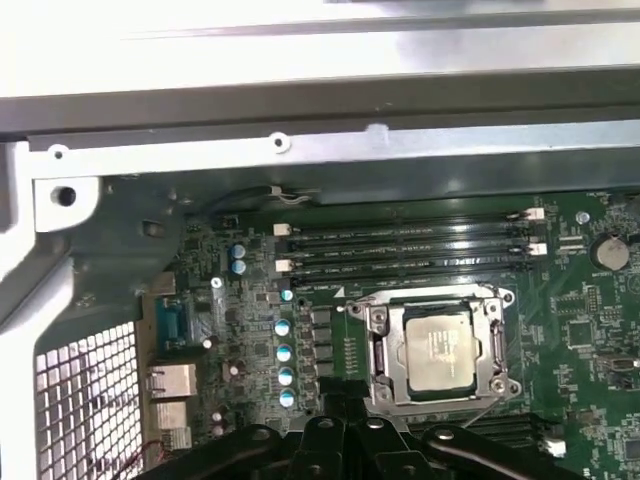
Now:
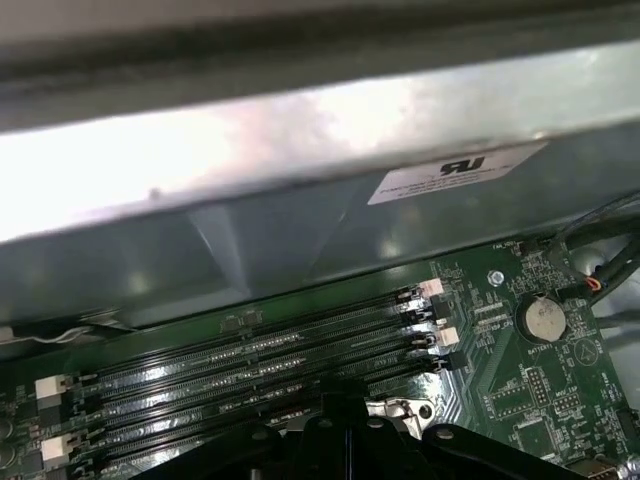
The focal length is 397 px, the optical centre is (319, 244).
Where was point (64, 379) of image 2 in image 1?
[289, 227]
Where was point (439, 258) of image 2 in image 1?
[543, 195]
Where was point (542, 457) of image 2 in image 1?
[581, 345]
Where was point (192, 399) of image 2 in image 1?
[356, 257]
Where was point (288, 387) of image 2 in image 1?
[419, 262]
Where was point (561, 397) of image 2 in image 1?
[607, 310]
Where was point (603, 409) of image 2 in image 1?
[637, 325]
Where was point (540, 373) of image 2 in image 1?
[597, 291]
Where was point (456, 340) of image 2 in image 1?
[545, 252]
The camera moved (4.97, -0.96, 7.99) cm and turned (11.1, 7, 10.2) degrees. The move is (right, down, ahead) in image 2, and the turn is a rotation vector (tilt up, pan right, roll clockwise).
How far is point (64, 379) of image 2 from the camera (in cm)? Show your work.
Match in image 1: (289, 227)
Lens distortion: small
Corrected for the turn = (289, 227) rotated by (-11.1, -7, -10.2) degrees = (243, 315)
Parallax in x = 243 - 64 = 179 px
Pixels from centre = 243 - 319 = -76 px
Depth = (focal length × move right - pixels from centre × move ahead) / parallax = (397 × 4.97 - (-76) × 7.99) / 179 = (1973.09 - (-607.24)) / 179 = 2580.33 / 179 = 14.4 cm
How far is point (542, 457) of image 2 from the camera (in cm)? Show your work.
Match in image 1: (581, 345)
Lens distortion: small
Corrected for the turn = (581, 345) rotated by (-11.1, -7, -10.2) degrees = (548, 376)
Parallax in y = 376 - 457 = -81 px
Pixels from centre = 376 - 244 = 132 px
Depth = (focal length × move down - pixels from centre × move ahead) / parallax = (397 × (-0.96) - 132 × 7.99) / (-81) = (-381.12 - 1054.68) / (-81) = -1435.8 / (-81) = 17.7 cm
